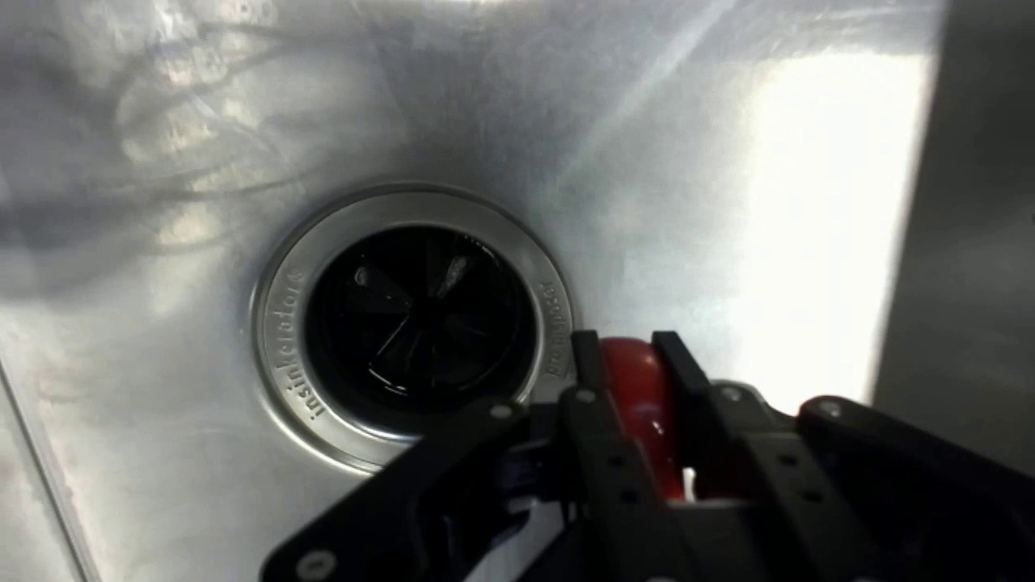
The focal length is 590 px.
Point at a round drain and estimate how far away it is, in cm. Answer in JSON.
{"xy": [415, 308], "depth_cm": 22.2}
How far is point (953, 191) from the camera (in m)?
0.215
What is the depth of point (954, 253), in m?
0.223
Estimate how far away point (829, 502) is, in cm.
8.7
